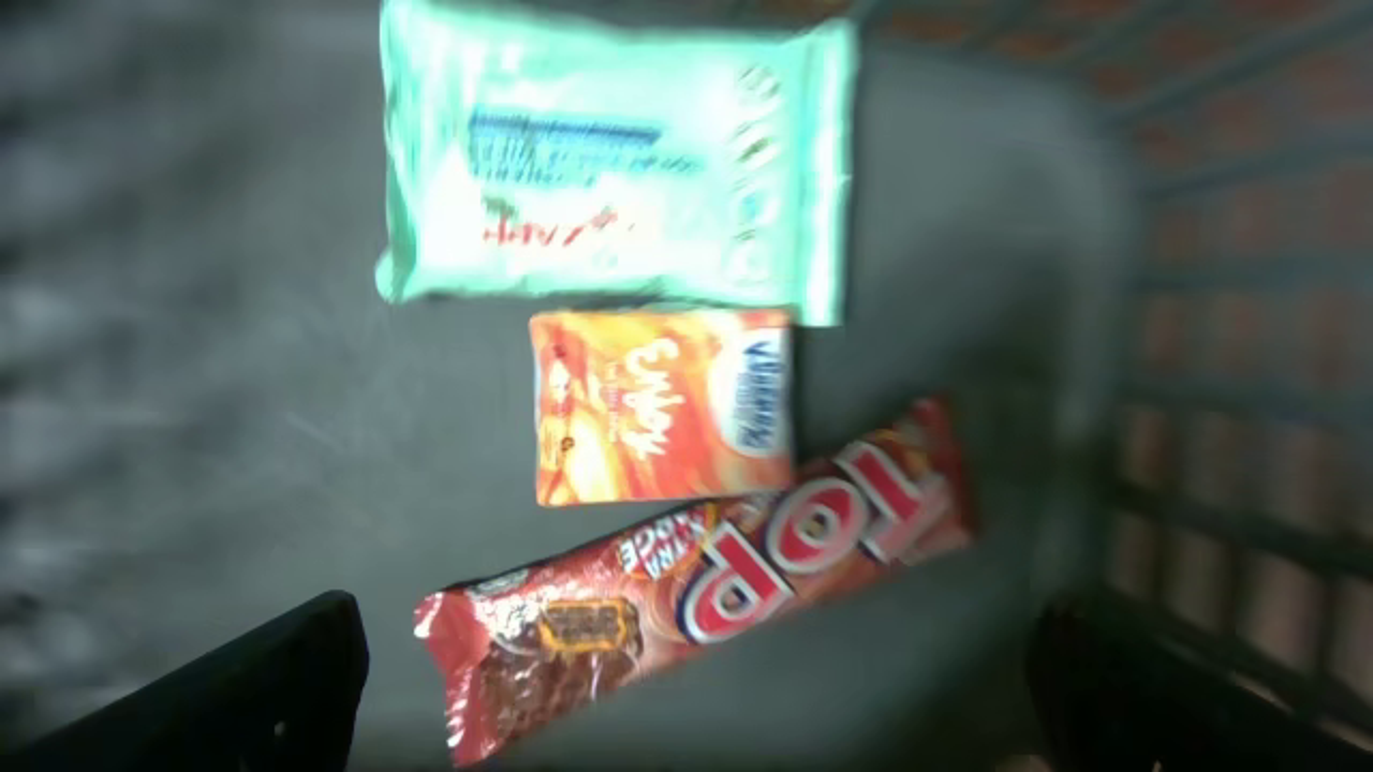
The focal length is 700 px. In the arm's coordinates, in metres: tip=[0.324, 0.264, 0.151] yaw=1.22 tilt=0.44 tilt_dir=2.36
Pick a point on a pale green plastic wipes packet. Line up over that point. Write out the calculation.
Pale green plastic wipes packet: pixel (623, 157)
Where the gripper would land: (619, 486)
Gap right in the picture ≈ 0.000 m
Gap up in the picture ≈ 0.090 m
Picture right, in the arm's axes = (cos(yaw), sin(yaw)) = (cos(1.22), sin(1.22)) = (0.344, 0.939)
Picture up, in the arm's axes = (-sin(yaw), cos(yaw)) = (-0.939, 0.344)
Move = gap right × picture right + gap up × picture up = 0.000 × (0.344, 0.939) + 0.090 × (-0.939, 0.344) = (-0.085, 0.031) m
Target = tip + move = (0.324, 0.264) + (-0.085, 0.031) = (0.239, 0.295) m
Distance to move = √((-0.085)² + 0.031²) = 0.090 m
Lined up before moving (within 0.02 m)? 0.090 ≥ 0.02, so no
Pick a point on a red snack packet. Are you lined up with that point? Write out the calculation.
Red snack packet: pixel (541, 635)
Where the gripper would land: (619, 486)
Gap right in the picture ≈ -0.022 m
Gap up in the picture ≈ -0.047 m
Picture right, in the arm's axes = (cos(yaw), sin(yaw)) = (cos(1.22), sin(1.22)) = (0.344, 0.939)
Picture up, in the arm's axes = (-sin(yaw), cos(yaw)) = (-0.939, 0.344)
Move = gap right × picture right + gap up × picture up = -0.022 × (0.344, 0.939) + (-0.047) × (-0.939, 0.344) = (0.037, -0.037) m
Target = tip + move = (0.324, 0.264) + (0.037, -0.037) = (0.361, 0.227) m
Distance to move = √(0.037² + (-0.037)²) = 0.052 m
Lined up (within 0.02 m)? 0.052 ≥ 0.02, so no
